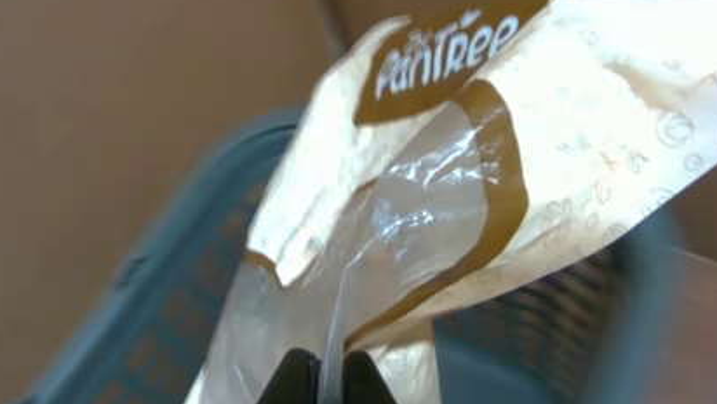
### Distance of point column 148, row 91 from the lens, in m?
0.485 m

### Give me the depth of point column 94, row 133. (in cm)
44.9 cm

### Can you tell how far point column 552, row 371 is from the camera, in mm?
465 mm

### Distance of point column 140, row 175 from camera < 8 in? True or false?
false

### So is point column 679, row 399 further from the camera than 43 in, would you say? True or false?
false

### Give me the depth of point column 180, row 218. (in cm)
39.4 cm

